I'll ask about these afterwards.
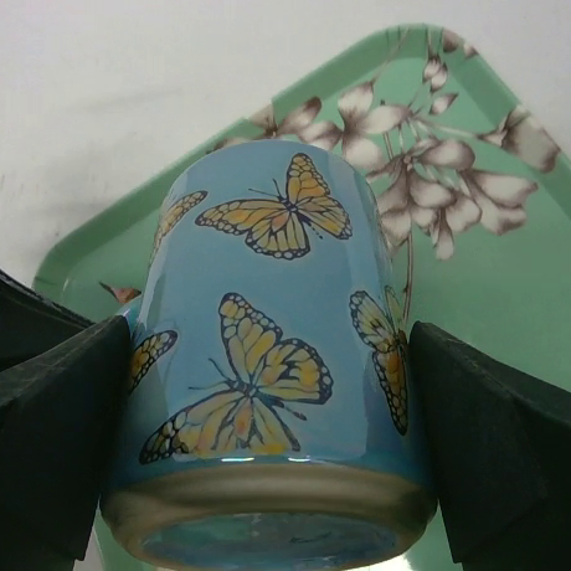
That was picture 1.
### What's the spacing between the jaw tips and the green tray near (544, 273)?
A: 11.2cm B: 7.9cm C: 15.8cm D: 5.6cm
C

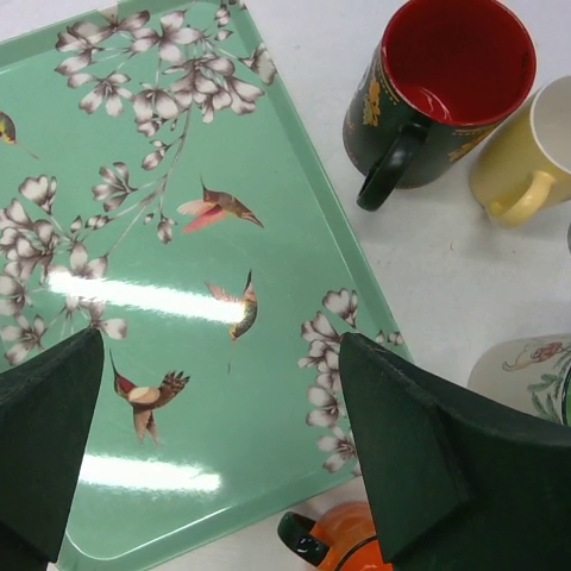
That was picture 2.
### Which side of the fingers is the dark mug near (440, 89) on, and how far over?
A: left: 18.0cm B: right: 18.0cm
B

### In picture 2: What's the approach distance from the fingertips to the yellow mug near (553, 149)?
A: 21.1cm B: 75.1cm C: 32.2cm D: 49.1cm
A

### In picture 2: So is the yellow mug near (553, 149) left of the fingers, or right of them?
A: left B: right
B

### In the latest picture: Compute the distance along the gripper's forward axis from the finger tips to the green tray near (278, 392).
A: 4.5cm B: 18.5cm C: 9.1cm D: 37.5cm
C

